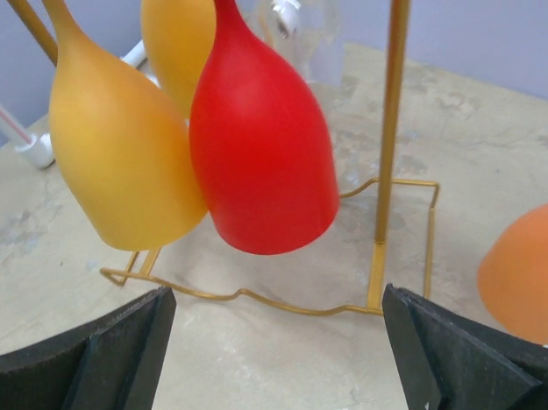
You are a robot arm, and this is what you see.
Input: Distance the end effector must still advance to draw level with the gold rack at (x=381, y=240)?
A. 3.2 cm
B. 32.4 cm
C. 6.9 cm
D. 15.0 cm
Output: D
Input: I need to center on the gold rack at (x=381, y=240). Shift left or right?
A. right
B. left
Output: A
